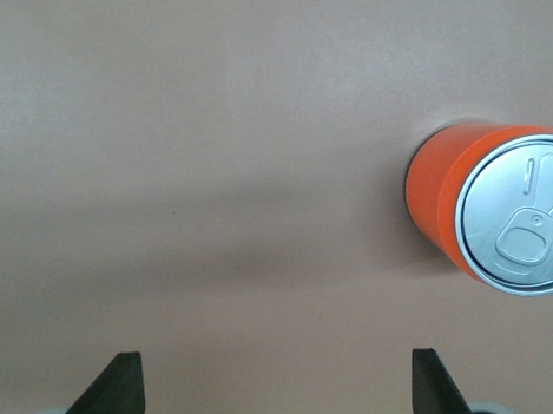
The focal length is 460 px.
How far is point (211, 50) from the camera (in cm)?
62.4
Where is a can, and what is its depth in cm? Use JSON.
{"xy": [519, 201], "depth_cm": 45.2}
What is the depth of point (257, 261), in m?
0.674
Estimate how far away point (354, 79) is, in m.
0.628
